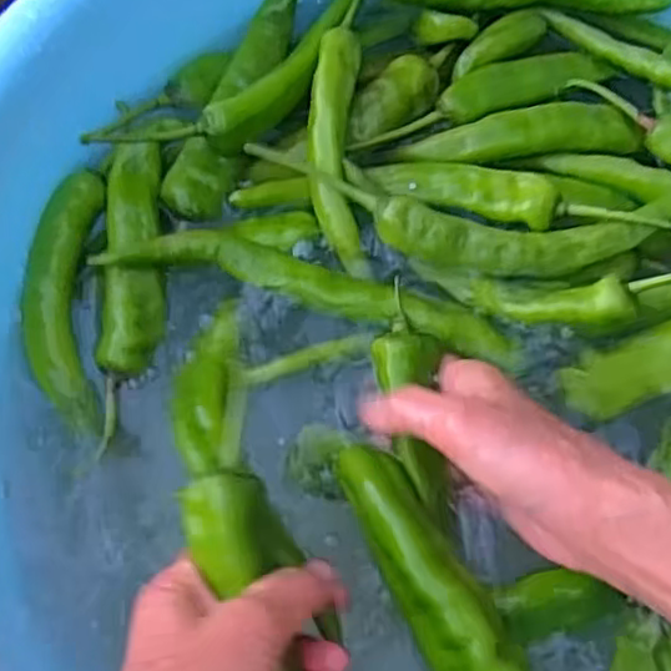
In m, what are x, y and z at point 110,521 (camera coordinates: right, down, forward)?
(-0.105, 0.087, 0.390)

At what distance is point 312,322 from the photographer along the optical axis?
41.9 cm

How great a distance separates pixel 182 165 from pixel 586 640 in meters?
0.310

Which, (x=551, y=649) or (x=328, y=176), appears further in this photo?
(x=328, y=176)

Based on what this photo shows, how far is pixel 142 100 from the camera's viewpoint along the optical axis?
476 millimetres

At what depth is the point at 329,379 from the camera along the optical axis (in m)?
0.415

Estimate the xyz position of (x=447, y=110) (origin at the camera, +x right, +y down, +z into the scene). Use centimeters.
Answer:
(6.2, -12.5, 46.5)

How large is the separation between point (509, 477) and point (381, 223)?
0.155 metres

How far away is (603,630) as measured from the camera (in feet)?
1.234

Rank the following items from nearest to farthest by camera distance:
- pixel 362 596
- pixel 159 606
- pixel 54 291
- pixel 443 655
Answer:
pixel 159 606
pixel 443 655
pixel 362 596
pixel 54 291

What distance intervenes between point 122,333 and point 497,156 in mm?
219

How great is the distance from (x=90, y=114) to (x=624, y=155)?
293mm

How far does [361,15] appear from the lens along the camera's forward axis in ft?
1.693

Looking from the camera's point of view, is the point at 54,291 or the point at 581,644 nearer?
the point at 581,644

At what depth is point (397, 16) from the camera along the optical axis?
0.511 metres

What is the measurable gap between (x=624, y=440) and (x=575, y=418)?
24 mm

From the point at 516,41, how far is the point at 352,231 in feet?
0.514

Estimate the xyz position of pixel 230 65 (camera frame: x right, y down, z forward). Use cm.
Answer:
(-6.0, -15.5, 47.9)

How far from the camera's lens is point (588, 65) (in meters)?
0.491

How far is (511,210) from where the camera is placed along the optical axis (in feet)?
1.412

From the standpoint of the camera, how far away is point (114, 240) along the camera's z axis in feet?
1.426

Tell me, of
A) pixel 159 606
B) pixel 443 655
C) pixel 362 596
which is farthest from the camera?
pixel 362 596

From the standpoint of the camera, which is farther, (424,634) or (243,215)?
(243,215)
